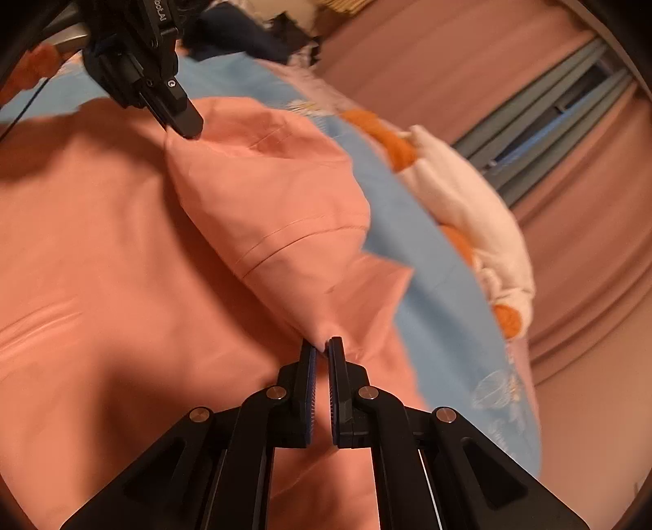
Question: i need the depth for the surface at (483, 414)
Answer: 306 mm

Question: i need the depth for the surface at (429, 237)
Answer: 357 mm

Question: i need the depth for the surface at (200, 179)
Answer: 121 mm

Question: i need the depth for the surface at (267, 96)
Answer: 418 mm

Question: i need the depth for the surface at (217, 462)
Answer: 57 mm

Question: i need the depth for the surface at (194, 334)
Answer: 121 mm

